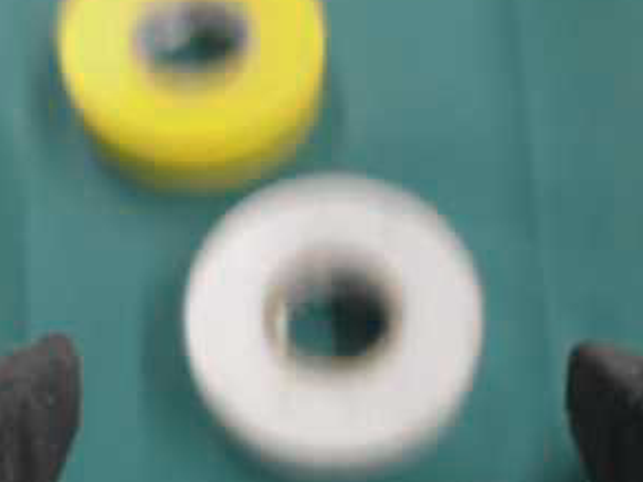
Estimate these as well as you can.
The photo places the spot at pixel (166, 376) at a depth of 375 mm.
The spot at pixel (407, 277) is at a depth of 368 mm.
The spot at pixel (398, 82) is at a depth of 418 mm.
In the real scene, the spot at pixel (32, 82) and the spot at pixel (407, 277) are separated by 131 mm, point to point.
The camera sees the spot at pixel (531, 189) at a depth of 402 mm.
